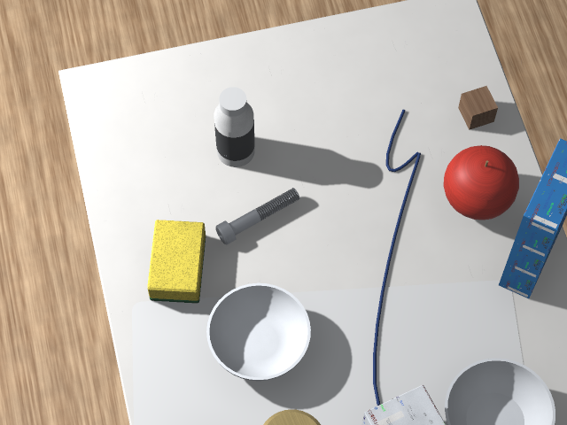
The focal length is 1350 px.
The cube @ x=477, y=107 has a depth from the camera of 1.6 m.
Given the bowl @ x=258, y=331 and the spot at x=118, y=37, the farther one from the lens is the spot at x=118, y=37.
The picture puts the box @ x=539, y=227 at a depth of 1.4 m.
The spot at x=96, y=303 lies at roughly 2.4 m from the camera.
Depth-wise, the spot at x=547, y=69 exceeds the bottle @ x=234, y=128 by 1.1 m.
